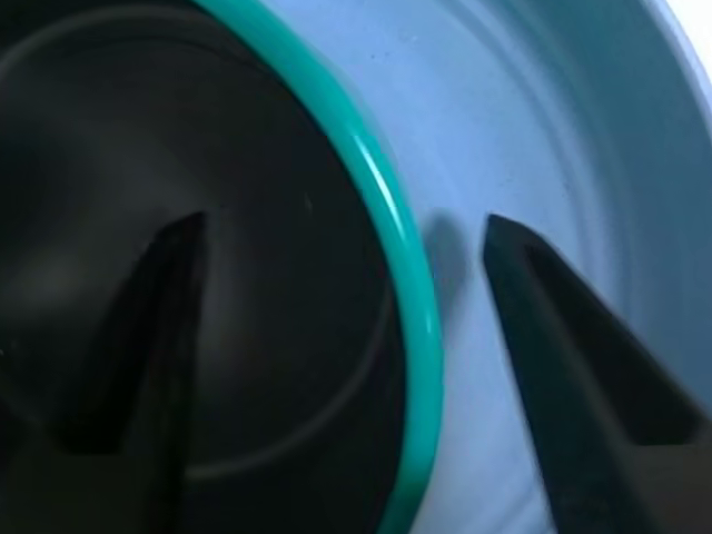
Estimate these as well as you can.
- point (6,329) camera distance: 110 mm
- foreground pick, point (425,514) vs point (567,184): point (567,184)
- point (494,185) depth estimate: 146 mm
